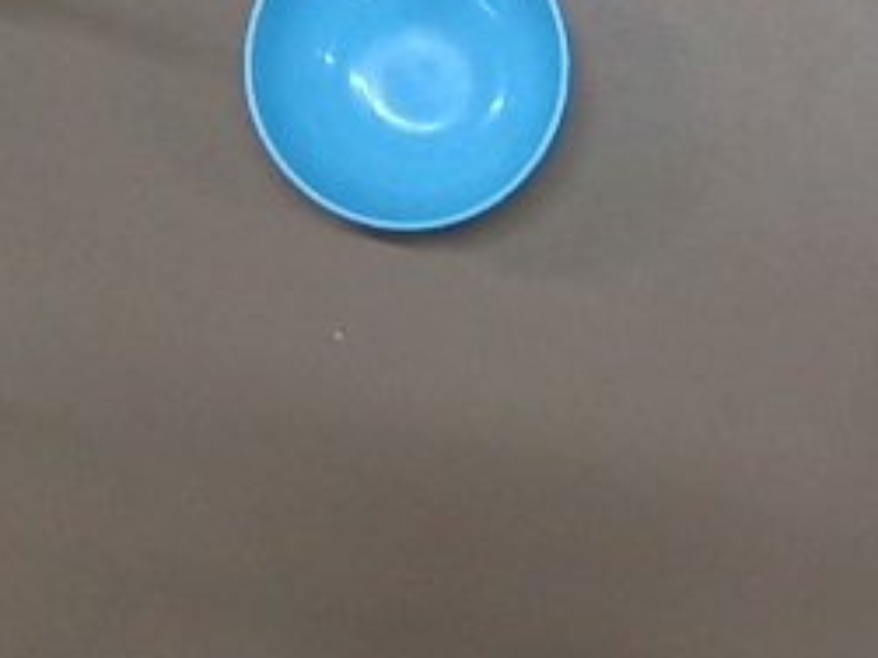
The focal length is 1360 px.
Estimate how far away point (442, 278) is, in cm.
61.5
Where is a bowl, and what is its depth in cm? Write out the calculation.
Location: (411, 43)
Edge pixels: (246, 64), (568, 64)
Size in the image = 568 - 246 = 322 px
Real size ≈ 13.4 cm
Depth = focal length * real size / size in the image = 1360 * 13.4 / 322 = 56.6 cm
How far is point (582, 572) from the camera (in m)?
0.626
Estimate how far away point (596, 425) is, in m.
0.619
